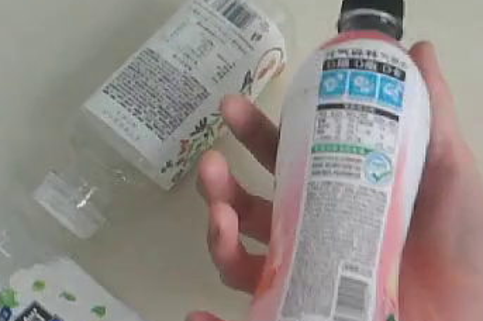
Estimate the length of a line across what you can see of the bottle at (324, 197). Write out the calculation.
Actual size ≈ 5.2 cm
Opposite edges: (275, 192), (411, 208)
Size in the image = √((411 - 275)² + (208 - 192)²) = 137 px
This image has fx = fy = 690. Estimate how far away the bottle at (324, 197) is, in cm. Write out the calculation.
Distance = focal length · actual size / size in the image = 690 · 5.2 / 137 = 26.2 cm
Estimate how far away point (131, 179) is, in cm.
39.9
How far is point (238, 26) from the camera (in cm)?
40.0
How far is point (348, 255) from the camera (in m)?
0.247
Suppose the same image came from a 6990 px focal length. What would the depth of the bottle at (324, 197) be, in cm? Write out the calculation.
Distance = focal length · actual size / size in the image = 6990 · 5.2 / 137 = 265.3 cm
